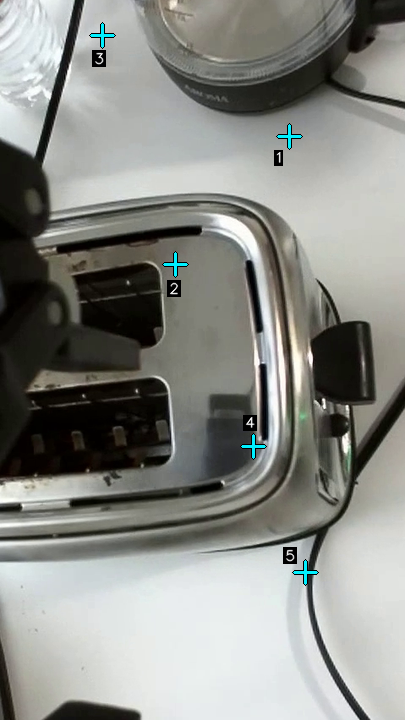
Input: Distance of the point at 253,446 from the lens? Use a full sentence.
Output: From where the picture was taken, the point at 253,446 is about 23.9 cm away.
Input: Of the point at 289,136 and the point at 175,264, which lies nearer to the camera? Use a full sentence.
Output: Between the point at 289,136 and the point at 175,264, the one more in the foreground is the point at 175,264.
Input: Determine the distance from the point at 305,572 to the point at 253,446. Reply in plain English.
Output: Straight-line distance, the point at 305,572 to the point at 253,446: 19.3 cm.
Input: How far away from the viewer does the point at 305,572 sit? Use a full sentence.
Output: From the viewpoint of this photo, the point at 305,572 is 39.4 cm away.
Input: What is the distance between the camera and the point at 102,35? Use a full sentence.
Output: The point at 102,35 lies at roughly 51.2 cm from the camera.
